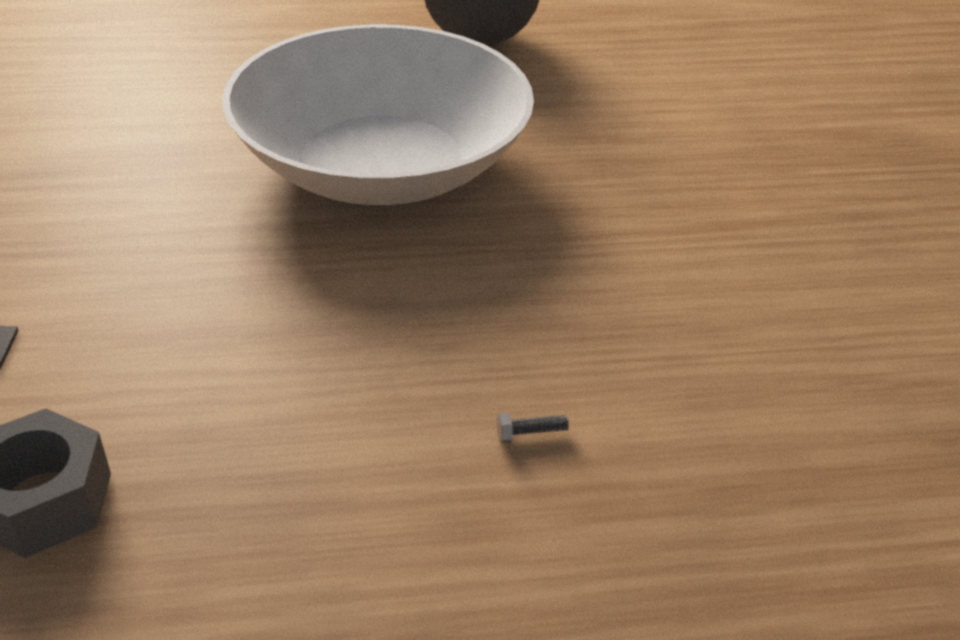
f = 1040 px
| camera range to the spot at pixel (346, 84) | 52.0 centimeters. |
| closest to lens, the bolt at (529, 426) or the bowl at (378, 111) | The bolt. |
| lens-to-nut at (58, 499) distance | 31.4 centimeters. |
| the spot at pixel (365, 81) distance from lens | 52.3 centimeters. |
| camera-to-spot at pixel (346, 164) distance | 48.6 centimeters. |
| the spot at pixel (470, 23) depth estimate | 55.7 centimeters. |
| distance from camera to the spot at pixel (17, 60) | 55.8 centimeters. |
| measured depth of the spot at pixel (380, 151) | 49.5 centimeters. |
